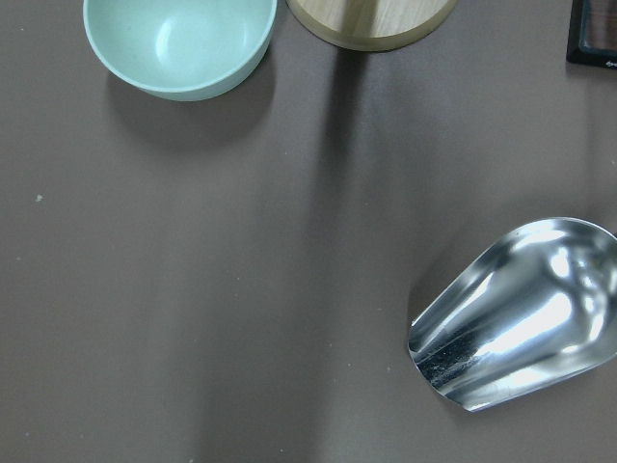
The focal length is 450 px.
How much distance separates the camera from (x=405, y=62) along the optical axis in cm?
34.9

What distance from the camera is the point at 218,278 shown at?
333mm

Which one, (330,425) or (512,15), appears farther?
(512,15)

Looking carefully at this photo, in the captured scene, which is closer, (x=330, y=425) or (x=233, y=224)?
(x=330, y=425)

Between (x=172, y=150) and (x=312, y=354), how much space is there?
0.621 ft

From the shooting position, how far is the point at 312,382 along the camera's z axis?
31.9 cm

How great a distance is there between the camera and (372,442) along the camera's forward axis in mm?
311

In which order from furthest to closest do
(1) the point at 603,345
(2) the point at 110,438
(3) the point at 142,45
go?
(3) the point at 142,45 → (2) the point at 110,438 → (1) the point at 603,345

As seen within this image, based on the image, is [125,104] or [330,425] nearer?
[330,425]

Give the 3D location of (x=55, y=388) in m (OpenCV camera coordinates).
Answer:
(-0.187, 0.116, 0.327)

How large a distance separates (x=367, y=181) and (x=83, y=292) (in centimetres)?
23.1

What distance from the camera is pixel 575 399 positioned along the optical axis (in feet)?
1.009

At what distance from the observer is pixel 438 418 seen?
12.22 inches

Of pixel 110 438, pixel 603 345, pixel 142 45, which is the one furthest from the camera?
pixel 142 45

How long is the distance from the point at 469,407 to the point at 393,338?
67mm

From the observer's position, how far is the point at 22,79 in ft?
1.197

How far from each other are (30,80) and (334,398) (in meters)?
0.349

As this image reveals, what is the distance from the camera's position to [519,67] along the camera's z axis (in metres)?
0.344

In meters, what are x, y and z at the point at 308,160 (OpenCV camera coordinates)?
(-0.001, -0.053, 0.342)

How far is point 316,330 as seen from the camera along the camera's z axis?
0.324m

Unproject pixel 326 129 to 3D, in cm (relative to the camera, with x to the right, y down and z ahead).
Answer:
(1.3, -7.8, 34.5)

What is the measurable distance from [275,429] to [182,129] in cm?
23.5

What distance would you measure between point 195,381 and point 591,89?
1.209ft
